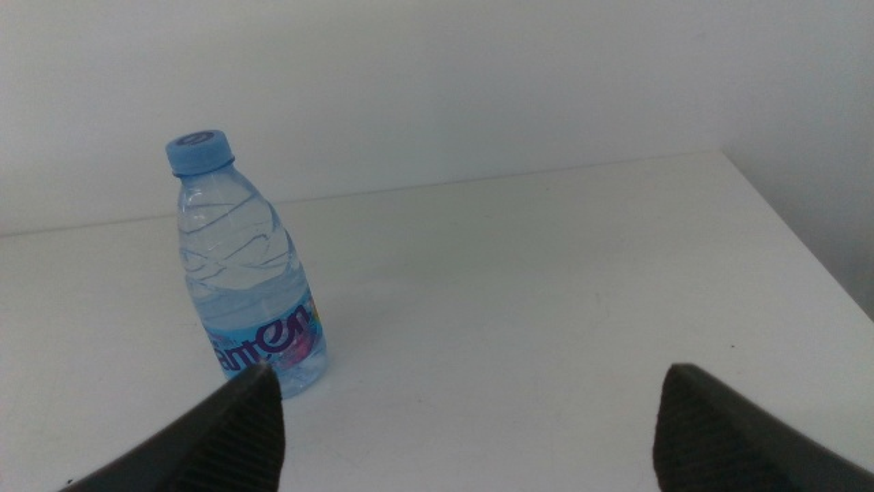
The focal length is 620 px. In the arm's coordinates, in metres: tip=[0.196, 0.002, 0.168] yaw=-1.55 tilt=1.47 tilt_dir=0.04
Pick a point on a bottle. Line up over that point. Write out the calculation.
Bottle: pixel (247, 267)
Going straight down, the gripper lands: below the picture
Gap right in the picture ~ -0.122 m
Gap up in the picture ~ 0.207 m
Picture right, in the arm's axes = (cos(yaw), sin(yaw)) = (cos(-1.55), sin(-1.55)) = (0.021, -1.000)
Picture up, in the arm's axes = (-sin(yaw), cos(yaw)) = (1.000, 0.021)
Move = gap right * picture right + gap up * picture up = -0.122 * (0.021, -1.000) + 0.207 * (1.000, 0.021) = (0.204, 0.126) m
Goal = tip + move = (0.196, 0.002) + (0.204, 0.126) = (0.400, 0.128) m
Distance to move = sqrt(0.204**2 + 0.126**2) = 0.240 m
Lined up before the move (within 0.02 m)? 0.240 >= 0.02, so no
